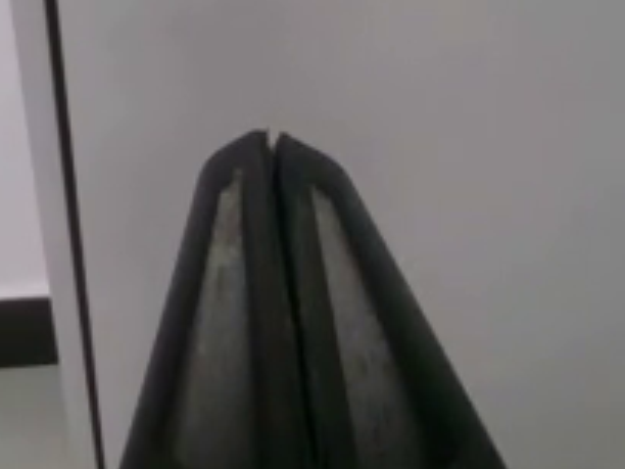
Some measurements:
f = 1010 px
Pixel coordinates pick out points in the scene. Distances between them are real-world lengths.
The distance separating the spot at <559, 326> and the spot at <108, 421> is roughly 16.9 centimeters.
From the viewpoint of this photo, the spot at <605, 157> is 32.8 centimeters away.
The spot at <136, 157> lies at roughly 27.7 centimeters from the camera.
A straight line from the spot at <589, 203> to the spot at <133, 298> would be 15.2 centimeters long.
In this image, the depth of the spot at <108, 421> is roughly 35.2 centimeters.
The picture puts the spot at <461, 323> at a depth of 37.0 centimeters.
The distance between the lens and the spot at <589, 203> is 34.1 centimeters.
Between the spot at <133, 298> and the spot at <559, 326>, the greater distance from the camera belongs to the spot at <559, 326>.
